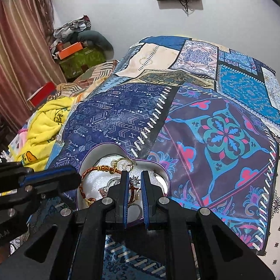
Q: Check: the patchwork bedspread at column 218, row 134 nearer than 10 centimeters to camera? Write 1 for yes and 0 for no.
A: 0
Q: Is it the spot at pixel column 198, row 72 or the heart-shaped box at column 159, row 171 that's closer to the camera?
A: The closer one is the heart-shaped box at column 159, row 171.
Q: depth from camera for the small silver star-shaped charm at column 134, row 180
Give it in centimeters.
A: The small silver star-shaped charm at column 134, row 180 sits about 13.7 centimeters away.
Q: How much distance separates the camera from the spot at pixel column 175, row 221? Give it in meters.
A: It's about 0.061 meters away.
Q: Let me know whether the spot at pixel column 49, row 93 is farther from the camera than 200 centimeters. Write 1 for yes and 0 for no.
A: 0
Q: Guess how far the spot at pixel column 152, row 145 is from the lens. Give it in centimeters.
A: 18.2 centimeters or so.
